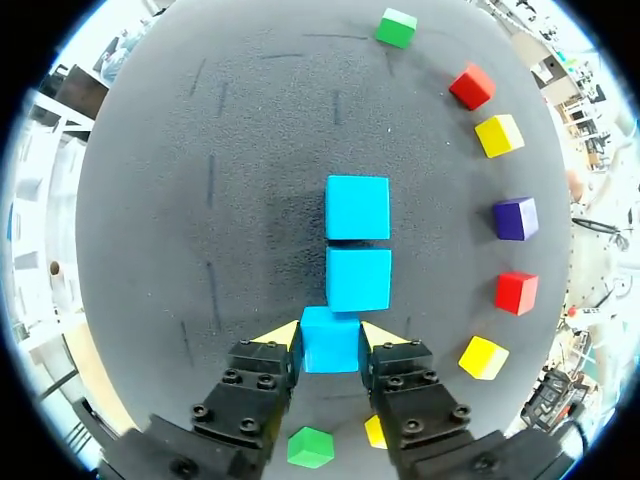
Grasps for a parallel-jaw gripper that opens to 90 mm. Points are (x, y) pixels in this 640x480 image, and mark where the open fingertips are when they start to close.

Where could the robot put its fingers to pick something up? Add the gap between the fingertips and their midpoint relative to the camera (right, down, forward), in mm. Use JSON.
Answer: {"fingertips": [[305, 211], [393, 212]], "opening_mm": 52, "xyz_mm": [12, -19, 118]}

